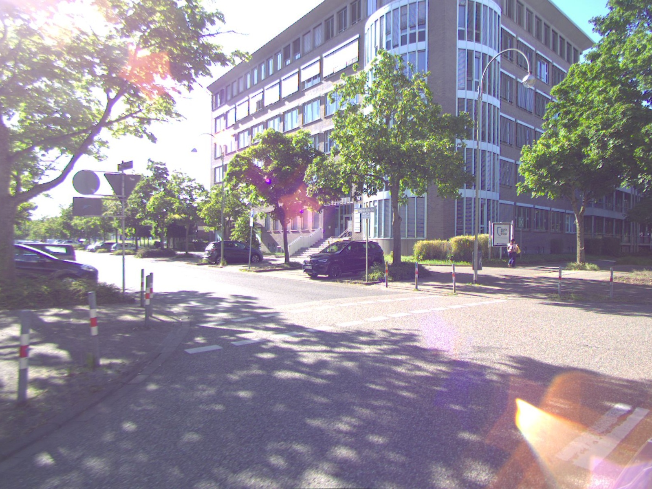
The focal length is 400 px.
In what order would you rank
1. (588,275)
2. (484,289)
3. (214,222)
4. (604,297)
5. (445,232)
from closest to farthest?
1. (604,297)
2. (484,289)
3. (588,275)
4. (445,232)
5. (214,222)

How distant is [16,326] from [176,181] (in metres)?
31.2

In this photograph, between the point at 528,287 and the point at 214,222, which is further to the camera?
the point at 214,222

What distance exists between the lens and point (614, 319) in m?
8.00

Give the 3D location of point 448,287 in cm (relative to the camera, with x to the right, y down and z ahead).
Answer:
(417, 141, 1369)

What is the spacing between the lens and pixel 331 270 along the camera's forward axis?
17547mm

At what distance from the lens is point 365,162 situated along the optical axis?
16288mm

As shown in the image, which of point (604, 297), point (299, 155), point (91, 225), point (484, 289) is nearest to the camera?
point (604, 297)

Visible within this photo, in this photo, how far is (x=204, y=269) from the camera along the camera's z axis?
23.8 metres

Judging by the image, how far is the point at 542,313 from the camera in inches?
344

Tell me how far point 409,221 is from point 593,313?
2174cm

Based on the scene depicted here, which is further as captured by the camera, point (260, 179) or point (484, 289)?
point (260, 179)

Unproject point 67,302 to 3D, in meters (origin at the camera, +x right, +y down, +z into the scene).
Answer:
(-5.93, 1.29, 9.46)

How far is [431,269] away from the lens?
19.7 meters

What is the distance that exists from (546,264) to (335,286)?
1530 cm

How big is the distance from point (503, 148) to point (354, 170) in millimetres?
21163

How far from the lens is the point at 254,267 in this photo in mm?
23569

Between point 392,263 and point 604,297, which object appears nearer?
point 604,297

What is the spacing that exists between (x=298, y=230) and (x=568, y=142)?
28588mm

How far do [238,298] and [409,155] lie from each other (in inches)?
304

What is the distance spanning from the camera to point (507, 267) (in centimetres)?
2090

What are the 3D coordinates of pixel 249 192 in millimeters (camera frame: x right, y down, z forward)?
(-5587, -3626, 29765)

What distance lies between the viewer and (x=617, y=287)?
13616mm
